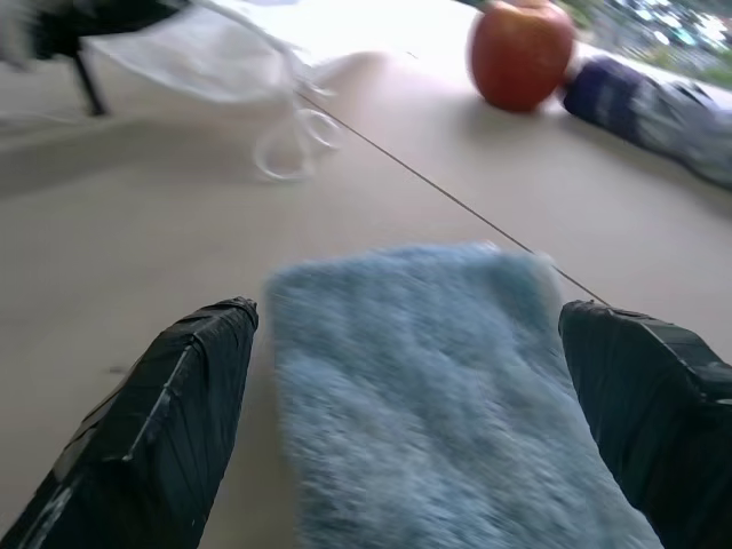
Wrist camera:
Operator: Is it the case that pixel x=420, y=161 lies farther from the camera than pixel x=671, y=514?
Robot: yes
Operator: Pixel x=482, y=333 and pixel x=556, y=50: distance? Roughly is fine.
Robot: 30 cm
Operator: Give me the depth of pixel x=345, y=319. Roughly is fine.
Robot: 17 cm
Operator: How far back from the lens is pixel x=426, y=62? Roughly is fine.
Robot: 50 cm
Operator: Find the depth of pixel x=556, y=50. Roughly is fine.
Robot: 37 cm
